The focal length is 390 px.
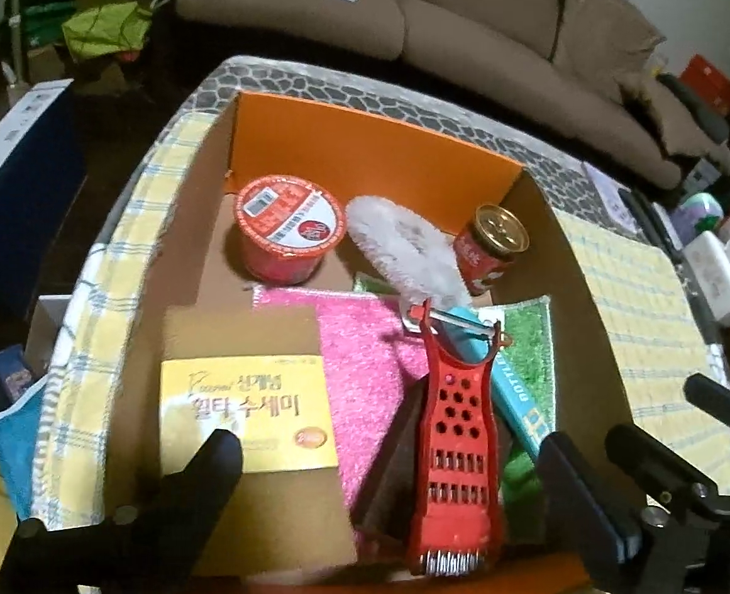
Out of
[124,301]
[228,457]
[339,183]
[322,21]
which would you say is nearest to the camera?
[228,457]

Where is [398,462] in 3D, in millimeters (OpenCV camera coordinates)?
(16, 81, 178)

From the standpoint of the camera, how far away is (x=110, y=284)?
8.68 inches

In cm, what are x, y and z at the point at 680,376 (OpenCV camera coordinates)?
(40.4, 9.5, 37.0)

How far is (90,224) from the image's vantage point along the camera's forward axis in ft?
2.187

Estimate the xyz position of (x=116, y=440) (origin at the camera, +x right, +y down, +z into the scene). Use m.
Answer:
(-0.083, 0.045, 0.103)

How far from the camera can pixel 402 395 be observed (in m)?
0.230

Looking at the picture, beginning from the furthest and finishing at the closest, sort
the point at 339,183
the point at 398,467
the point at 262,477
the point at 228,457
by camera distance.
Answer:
the point at 339,183
the point at 398,467
the point at 262,477
the point at 228,457

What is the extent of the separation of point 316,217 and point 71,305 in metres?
0.179

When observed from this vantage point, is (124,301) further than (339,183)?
No

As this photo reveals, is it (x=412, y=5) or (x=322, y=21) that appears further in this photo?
(x=412, y=5)

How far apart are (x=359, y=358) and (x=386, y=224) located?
0.094 meters

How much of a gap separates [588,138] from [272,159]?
3.805 ft

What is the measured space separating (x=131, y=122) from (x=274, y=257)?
0.994 m

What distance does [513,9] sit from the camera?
1125 mm

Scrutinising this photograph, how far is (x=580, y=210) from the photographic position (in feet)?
1.625

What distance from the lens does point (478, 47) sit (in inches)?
35.30

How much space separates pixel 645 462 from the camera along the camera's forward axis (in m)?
0.107

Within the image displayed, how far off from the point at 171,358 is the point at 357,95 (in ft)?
1.398

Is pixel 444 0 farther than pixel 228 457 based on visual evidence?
Yes

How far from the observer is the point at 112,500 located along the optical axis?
0.302ft

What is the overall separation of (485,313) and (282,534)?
216 mm

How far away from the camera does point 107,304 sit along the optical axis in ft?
0.697
